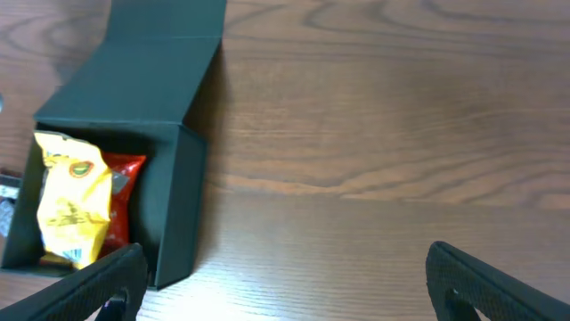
Q1. Please find the distance between the box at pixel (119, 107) and the gripper's fingertips. [millimetres]
A1. 340

Q2. How big is the sideways gap from the hand to the packet at pixel (74, 218), and which way, in millimetres? Use signs: + is right.
A2. -245

Q3. Distance from the jaw tips to the packet at pixel (74, 218) along the approach axis, in millimetres?
A3. 202

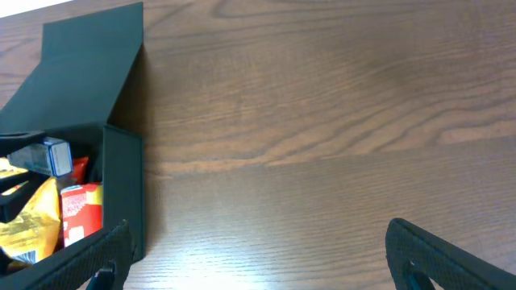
Q4. Please find the distance between the yellow snack packet at pixel (29, 234) and the gripper's fingertips. [millimetres]
A4. 382

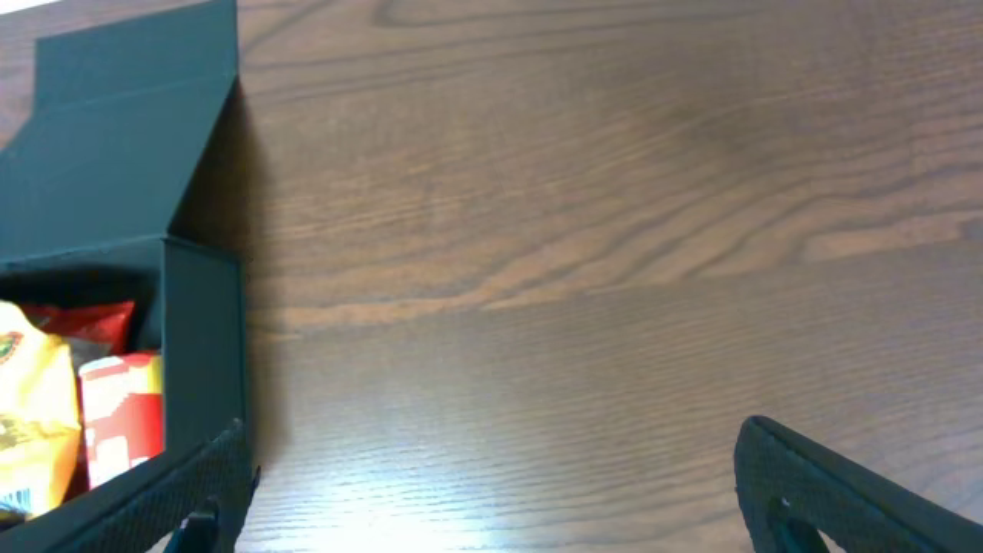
Q5. Please find the distance between the yellow snack packet and the gripper's fingertips. [millimetres]
A5. 381

